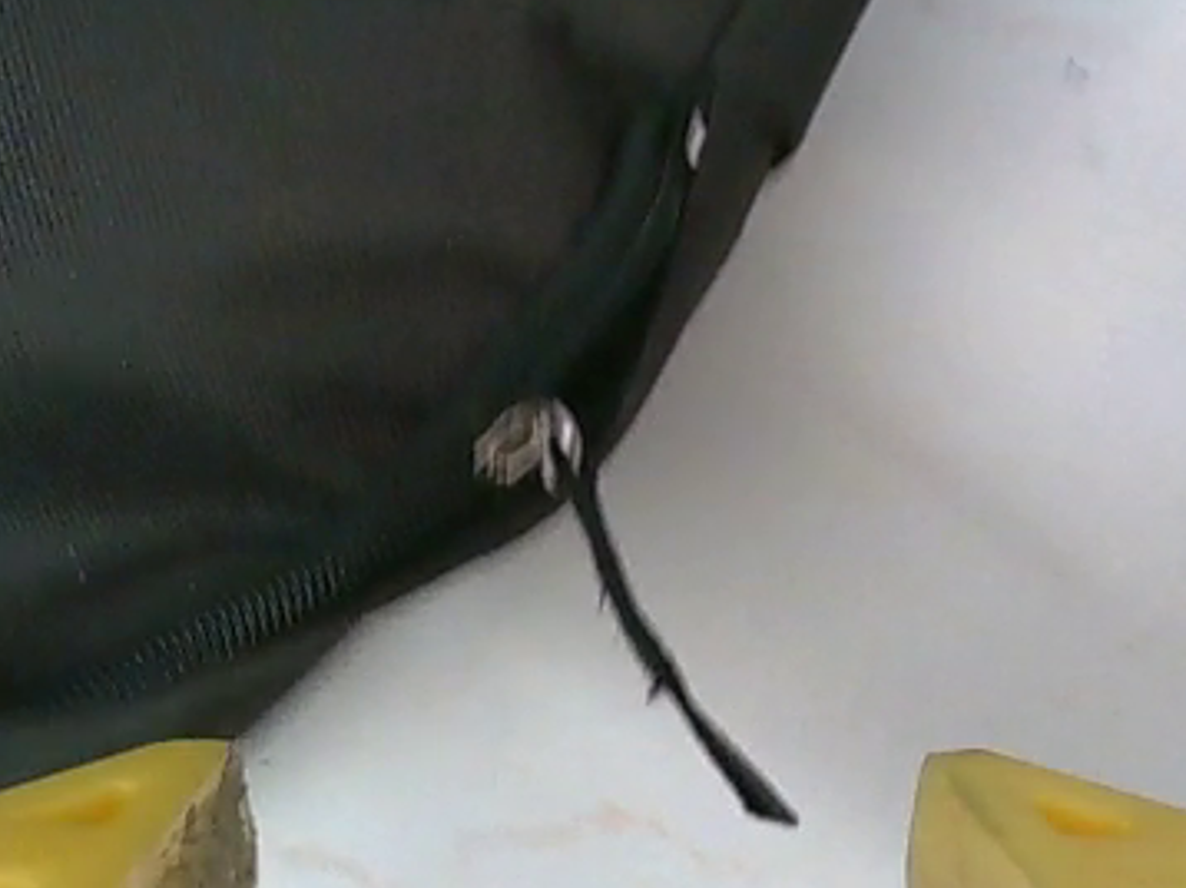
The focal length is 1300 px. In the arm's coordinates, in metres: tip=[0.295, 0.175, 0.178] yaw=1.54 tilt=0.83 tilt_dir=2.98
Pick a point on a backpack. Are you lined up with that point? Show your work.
Backpack: pixel (4, 44)
Spot straight below the gripper: (453, 817)
Error right in the picture ≈ -0.076 m
Error up in the picture ≈ 0.107 m
Picture right, in the arm's axes = (cos(yaw), sin(yaw)) = (cos(1.54), sin(1.54)) = (0.031, 1.000)
Picture up, in the arm's axes = (-sin(yaw), cos(yaw)) = (-1.000, 0.031)
Move = error right × picture right + error up × picture up = -0.076 × (0.031, 1.000) + 0.107 × (-1.000, 0.031) = (-0.109, -0.073) m
Target = tip + move = (0.295, 0.175) + (-0.109, -0.073) = (0.186, 0.102) m
Distance to move = √((-0.109)² + (-0.073)²) = 0.131 m
Lined up (within 0.02 m)? 0.131 ≥ 0.02, so no
